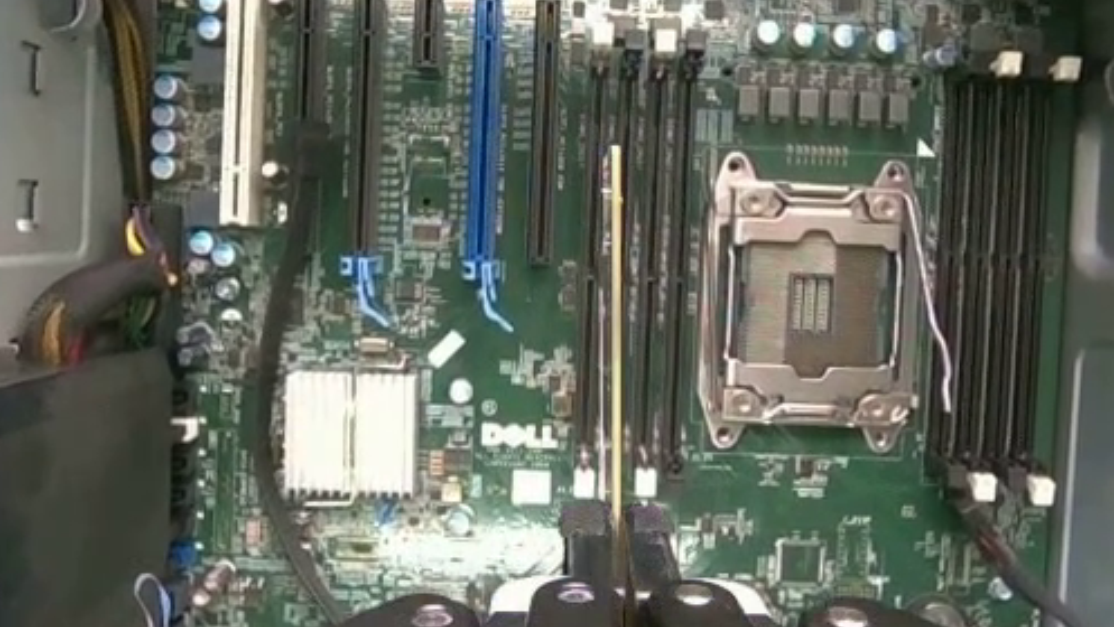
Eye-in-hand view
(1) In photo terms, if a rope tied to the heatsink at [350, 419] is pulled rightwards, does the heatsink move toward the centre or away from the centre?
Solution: toward the centre
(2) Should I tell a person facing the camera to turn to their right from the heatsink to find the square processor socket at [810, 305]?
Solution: no
